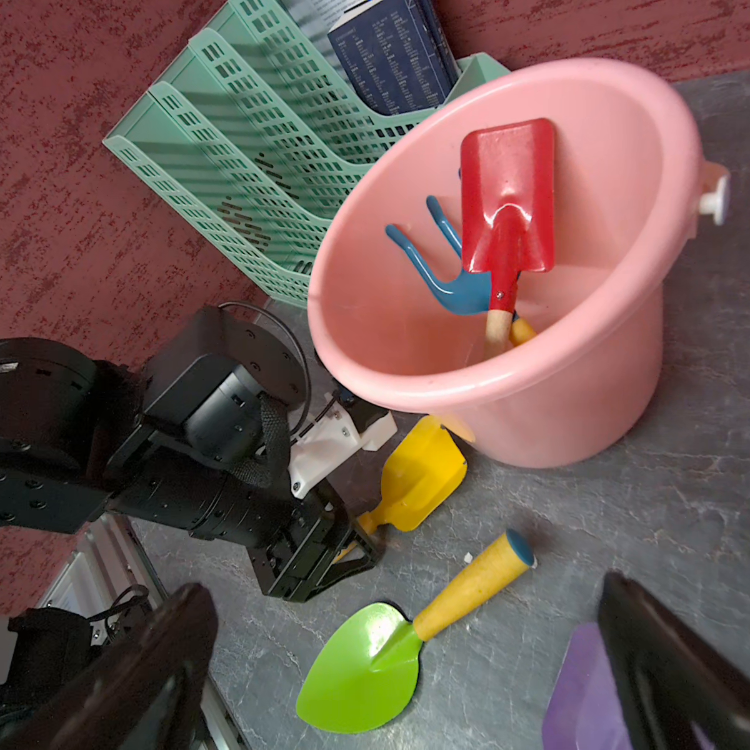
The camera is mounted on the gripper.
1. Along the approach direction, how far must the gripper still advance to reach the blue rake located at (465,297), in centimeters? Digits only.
24.6
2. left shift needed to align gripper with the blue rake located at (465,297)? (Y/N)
N
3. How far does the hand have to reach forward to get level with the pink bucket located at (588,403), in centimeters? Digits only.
13.3
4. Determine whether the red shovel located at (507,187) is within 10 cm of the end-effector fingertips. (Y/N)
N
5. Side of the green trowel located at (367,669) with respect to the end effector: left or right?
left
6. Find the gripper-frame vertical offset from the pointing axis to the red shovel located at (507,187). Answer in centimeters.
up 6.2
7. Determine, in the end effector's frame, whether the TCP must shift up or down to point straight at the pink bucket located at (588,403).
down
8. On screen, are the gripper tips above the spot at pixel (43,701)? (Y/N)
Y
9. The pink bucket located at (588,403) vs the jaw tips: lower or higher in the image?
higher
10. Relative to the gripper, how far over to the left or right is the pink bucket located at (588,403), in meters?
right 0.099
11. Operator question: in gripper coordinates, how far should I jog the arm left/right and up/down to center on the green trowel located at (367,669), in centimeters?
left 2.7, down 25.1
